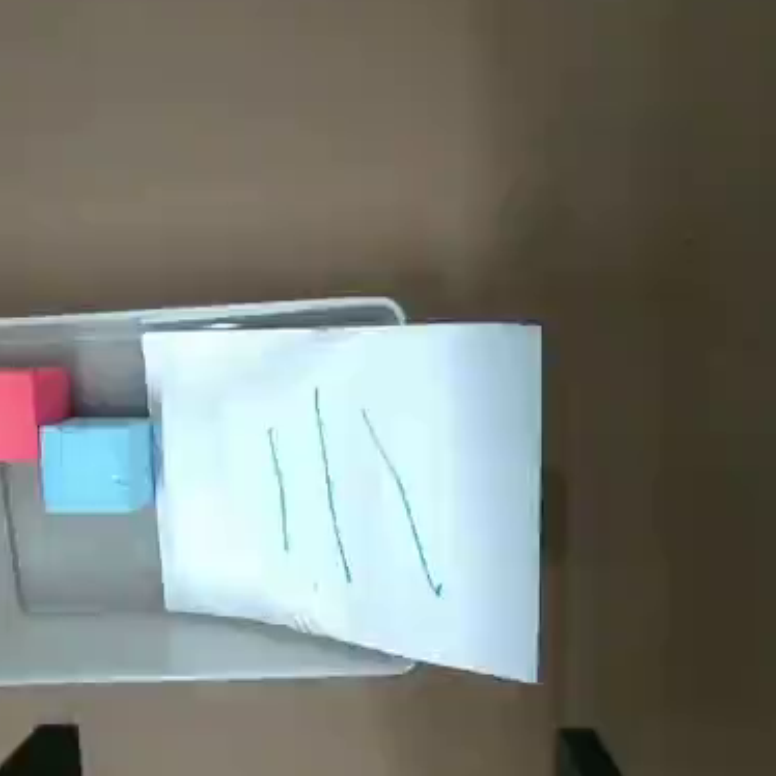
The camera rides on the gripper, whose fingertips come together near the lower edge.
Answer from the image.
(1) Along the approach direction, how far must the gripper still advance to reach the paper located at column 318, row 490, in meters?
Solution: Approx. 0.394m.
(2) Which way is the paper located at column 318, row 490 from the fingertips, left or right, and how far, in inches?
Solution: About 1.2in to the left.
